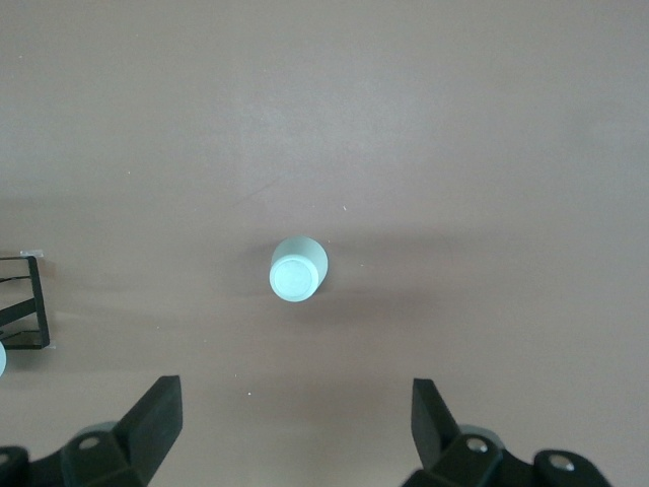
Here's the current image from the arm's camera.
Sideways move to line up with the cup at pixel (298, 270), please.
Left 0.018 m.
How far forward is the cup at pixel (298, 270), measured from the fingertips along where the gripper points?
0.281 m.
